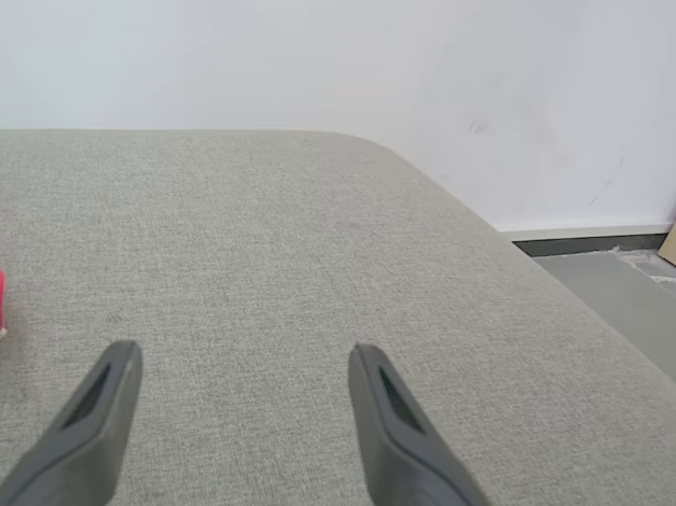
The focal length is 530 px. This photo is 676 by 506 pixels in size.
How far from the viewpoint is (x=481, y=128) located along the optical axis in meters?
0.889

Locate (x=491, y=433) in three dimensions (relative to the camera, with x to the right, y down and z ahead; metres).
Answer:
(0.061, 0.074, 0.224)

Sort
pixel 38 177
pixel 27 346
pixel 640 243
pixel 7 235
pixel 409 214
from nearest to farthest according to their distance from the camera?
1. pixel 27 346
2. pixel 7 235
3. pixel 38 177
4. pixel 409 214
5. pixel 640 243

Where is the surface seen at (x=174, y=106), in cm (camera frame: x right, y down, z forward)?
(-21.7, -19.6, 68.3)

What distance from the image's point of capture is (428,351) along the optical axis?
9.94 inches

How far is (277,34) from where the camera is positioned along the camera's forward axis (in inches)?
27.08

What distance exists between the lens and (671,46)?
0.932 meters

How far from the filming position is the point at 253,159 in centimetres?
40.9

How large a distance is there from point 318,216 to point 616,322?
0.784m

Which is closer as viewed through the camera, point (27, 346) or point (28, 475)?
point (28, 475)

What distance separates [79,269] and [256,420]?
0.384ft

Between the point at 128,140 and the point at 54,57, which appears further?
the point at 54,57

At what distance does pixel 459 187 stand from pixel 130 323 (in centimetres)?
78.9

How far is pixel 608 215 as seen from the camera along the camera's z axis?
1113 millimetres

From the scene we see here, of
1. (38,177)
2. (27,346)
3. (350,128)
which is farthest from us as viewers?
(350,128)

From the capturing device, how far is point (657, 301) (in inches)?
40.57

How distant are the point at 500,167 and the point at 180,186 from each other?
719mm

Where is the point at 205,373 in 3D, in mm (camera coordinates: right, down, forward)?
(-54, 49, 209)

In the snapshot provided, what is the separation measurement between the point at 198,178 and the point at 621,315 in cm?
85.8

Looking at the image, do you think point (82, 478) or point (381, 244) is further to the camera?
point (381, 244)

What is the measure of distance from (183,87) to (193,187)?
0.394 meters

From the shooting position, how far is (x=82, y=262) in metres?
0.244

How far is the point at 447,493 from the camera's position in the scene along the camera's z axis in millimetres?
72
